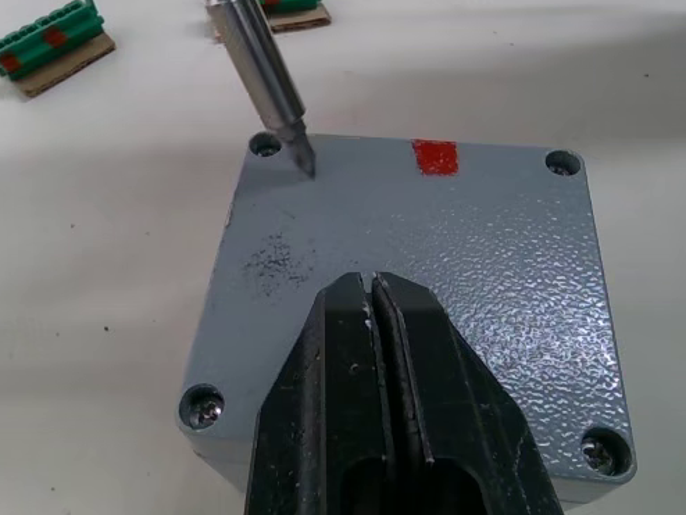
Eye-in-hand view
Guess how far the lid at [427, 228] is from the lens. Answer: The camera is 11.3 cm from the lid at [427, 228].
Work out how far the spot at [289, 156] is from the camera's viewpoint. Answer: Close to 12.3 cm.
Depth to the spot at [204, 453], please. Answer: 9.4 cm, roughly.
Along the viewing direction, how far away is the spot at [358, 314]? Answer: It's 8.3 cm away.
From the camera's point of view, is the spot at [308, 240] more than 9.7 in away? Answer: nope
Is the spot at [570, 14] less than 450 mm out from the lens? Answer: yep
